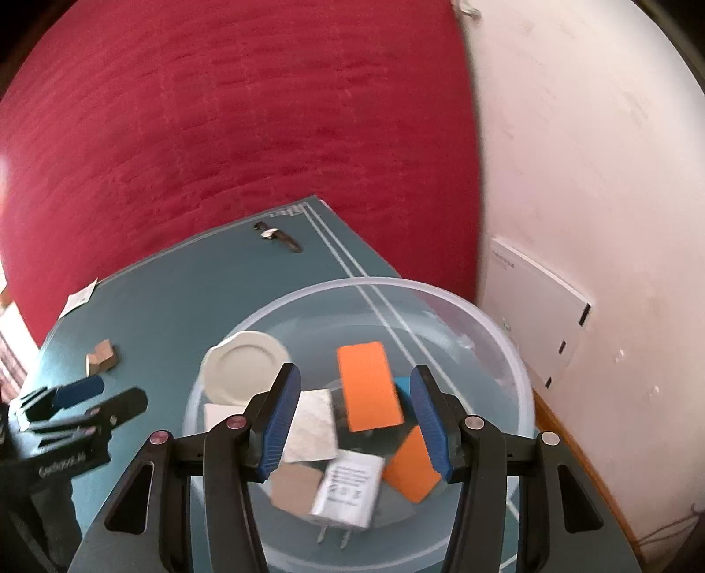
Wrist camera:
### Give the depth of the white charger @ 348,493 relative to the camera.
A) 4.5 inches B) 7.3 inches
A) 4.5 inches

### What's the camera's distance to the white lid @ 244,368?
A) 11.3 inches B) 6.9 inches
B) 6.9 inches

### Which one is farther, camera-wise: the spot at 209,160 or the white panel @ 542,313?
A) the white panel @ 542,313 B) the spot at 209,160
A) the white panel @ 542,313

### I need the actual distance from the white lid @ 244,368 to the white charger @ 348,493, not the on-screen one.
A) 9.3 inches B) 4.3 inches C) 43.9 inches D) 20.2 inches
B) 4.3 inches

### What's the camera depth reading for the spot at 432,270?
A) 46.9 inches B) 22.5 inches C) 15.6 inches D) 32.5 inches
D) 32.5 inches

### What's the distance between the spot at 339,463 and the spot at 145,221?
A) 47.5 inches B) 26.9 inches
B) 26.9 inches

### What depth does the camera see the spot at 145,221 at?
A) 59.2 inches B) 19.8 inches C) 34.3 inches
B) 19.8 inches

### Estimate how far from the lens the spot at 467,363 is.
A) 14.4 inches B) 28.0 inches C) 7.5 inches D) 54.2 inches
C) 7.5 inches

